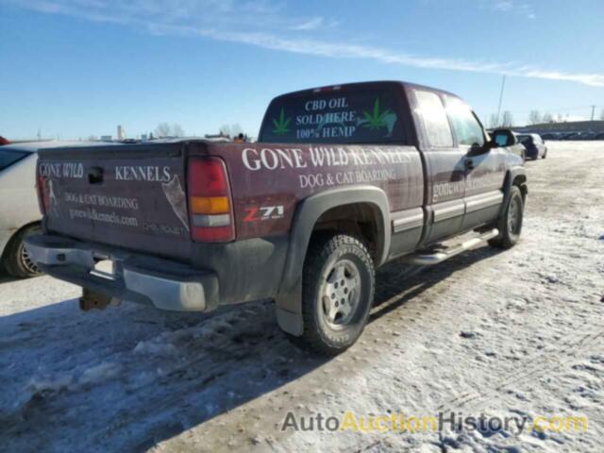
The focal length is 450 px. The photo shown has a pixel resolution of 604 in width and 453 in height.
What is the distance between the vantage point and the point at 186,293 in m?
2.35

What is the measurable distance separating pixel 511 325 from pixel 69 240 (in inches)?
139

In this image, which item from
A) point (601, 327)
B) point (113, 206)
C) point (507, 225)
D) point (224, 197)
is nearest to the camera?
point (224, 197)

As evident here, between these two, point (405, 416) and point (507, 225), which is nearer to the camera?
point (405, 416)

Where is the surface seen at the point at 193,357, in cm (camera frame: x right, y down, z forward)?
(-78, 94, 322)

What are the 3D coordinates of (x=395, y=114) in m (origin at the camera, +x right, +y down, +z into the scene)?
(0.85, -1.01, 4.04)

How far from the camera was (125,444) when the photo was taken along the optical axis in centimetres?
232

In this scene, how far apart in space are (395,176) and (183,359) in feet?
6.97

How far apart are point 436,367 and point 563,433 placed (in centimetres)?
85

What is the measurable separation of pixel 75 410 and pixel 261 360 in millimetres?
1195

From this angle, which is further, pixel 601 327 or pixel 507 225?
pixel 507 225

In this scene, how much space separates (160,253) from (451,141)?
10.3 feet

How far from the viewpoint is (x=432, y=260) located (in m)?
4.07

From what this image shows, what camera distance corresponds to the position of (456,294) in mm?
4449

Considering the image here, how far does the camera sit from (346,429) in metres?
2.44

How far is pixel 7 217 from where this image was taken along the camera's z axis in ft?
15.6

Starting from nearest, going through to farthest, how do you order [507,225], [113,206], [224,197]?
[224,197] → [113,206] → [507,225]

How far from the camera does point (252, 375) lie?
3.00 meters

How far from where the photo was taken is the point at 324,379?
294cm

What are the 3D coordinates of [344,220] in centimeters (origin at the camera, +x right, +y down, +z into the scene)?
(33, -5, 349)

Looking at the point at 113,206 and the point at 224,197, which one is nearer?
the point at 224,197

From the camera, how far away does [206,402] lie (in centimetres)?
269

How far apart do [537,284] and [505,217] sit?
4.92 ft
